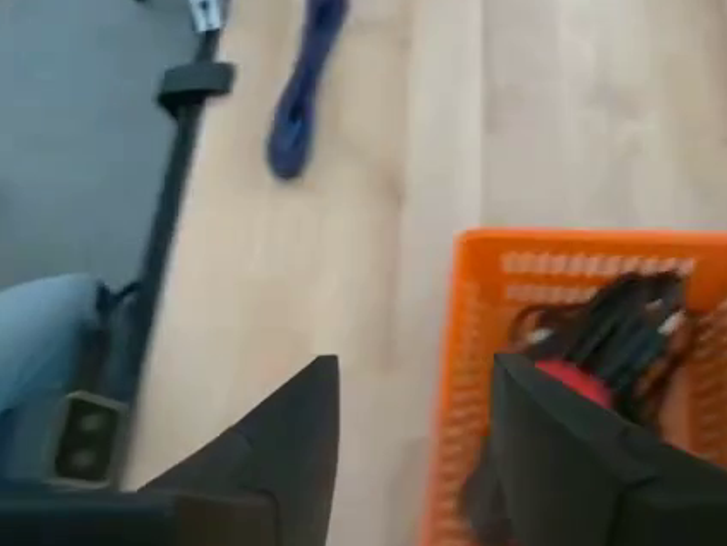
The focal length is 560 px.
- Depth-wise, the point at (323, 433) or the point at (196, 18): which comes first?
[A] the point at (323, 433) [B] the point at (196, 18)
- A
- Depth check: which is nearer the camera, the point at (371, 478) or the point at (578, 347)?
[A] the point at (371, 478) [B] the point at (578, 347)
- B
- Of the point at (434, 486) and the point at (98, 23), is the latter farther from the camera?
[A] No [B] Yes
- B
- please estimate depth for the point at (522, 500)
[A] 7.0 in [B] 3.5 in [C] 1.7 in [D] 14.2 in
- B
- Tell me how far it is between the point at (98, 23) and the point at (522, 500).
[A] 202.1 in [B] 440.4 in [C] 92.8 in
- C
